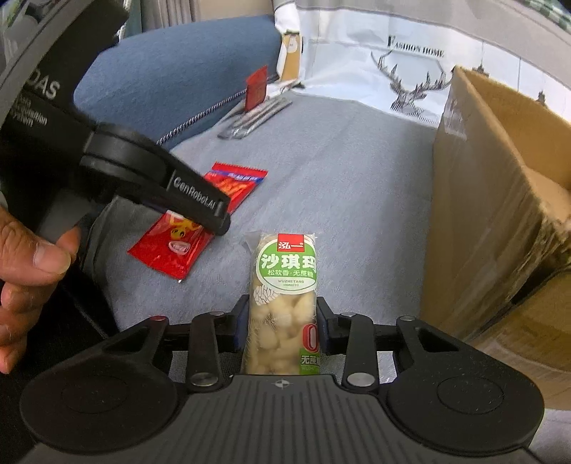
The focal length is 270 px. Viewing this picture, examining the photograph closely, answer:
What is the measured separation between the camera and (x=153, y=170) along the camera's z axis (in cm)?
9.2

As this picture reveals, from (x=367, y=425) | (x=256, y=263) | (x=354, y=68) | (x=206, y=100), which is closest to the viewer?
(x=367, y=425)

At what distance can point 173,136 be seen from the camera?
0.287 metres

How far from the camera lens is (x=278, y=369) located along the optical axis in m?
0.107

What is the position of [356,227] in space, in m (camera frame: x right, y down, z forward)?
(0.063, -0.010, 0.227)

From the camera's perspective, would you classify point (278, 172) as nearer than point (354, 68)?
Yes

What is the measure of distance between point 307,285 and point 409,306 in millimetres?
98

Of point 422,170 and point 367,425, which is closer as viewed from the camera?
point 367,425

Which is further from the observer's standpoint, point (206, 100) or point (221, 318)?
point (206, 100)

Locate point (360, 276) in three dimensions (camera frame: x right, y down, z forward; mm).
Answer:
(58, 28, 194)

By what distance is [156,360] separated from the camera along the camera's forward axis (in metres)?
0.066

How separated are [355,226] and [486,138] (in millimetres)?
136

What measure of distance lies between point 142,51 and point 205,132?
0.147m

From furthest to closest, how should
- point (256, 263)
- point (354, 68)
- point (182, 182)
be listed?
point (354, 68), point (256, 263), point (182, 182)

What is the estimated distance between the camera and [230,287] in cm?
18.7

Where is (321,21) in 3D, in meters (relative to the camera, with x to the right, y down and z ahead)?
(0.084, -0.486, 0.445)

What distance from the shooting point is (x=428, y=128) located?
14.46 inches

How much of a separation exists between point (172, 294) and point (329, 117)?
334 mm

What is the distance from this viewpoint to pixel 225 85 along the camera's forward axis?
341mm

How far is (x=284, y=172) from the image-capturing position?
0.279m

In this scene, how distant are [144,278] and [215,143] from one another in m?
0.209

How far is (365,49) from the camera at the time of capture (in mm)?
448

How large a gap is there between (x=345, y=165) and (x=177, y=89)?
0.219 m
